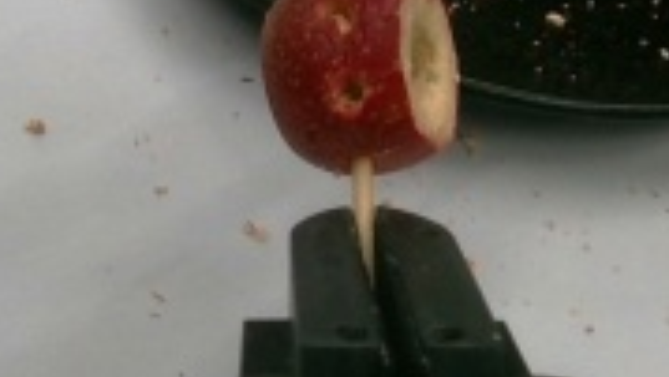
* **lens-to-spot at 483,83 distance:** 169mm
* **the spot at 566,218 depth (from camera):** 181mm
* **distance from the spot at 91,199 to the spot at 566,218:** 102mm
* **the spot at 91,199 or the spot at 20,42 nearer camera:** the spot at 91,199
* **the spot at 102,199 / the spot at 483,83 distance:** 81mm
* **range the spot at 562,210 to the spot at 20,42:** 131mm
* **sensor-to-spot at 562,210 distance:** 182mm
